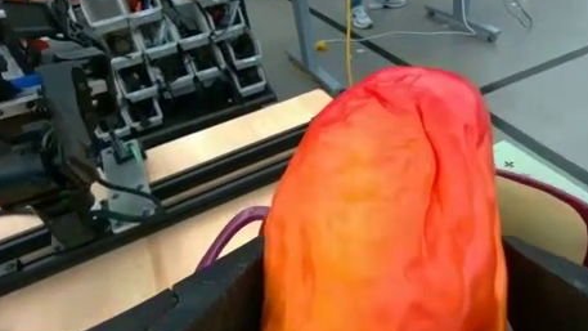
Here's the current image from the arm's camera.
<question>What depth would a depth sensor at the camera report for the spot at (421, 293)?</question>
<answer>76 mm, roughly.</answer>
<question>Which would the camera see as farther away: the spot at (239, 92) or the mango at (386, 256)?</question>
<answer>The spot at (239, 92) is further away.</answer>
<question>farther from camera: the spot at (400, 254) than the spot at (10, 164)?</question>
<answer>No</answer>
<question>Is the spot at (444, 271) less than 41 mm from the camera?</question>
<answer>No</answer>
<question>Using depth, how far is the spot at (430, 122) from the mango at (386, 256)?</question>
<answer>Just about 34 mm.</answer>
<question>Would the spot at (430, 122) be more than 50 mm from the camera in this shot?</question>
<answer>Yes</answer>
